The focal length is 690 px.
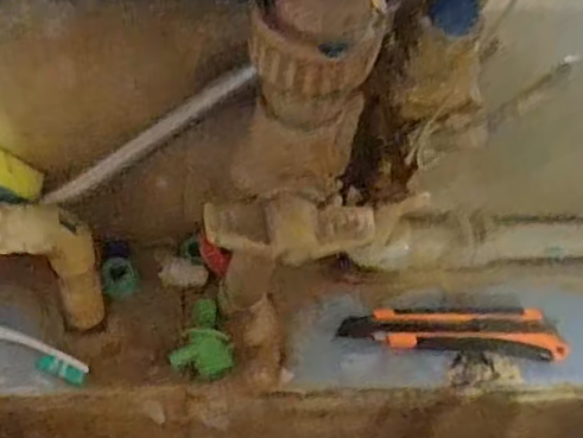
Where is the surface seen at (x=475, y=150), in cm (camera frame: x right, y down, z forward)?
(12.5, -4.5, 51.3)

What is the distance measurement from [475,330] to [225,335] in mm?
175

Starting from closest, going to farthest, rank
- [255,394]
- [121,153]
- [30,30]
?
[30,30]
[121,153]
[255,394]

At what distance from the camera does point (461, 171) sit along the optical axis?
0.519 m

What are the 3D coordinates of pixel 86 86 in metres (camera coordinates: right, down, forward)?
(-0.121, -0.077, 0.409)

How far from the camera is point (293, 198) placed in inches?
12.40

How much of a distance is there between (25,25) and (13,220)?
0.353 ft

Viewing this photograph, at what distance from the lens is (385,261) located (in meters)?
0.532

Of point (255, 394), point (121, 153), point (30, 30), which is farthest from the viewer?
point (255, 394)

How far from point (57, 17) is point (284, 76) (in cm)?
16.0

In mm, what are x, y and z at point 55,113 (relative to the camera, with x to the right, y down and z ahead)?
(-143, -63, 415)

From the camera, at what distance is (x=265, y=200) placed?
322 mm

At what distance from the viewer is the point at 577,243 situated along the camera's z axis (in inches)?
21.98

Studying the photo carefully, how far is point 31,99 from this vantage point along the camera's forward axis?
15.89 inches

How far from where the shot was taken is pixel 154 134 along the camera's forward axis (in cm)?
40.8

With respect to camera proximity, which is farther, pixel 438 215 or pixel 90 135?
pixel 438 215

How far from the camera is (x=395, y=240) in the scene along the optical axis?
53.0cm

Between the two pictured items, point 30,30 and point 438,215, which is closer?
point 30,30

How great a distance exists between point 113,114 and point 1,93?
66 mm

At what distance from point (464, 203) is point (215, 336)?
205 mm

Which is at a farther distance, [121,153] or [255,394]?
[255,394]

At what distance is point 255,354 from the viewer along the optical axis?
0.495 m

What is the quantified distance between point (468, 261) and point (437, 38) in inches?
8.28
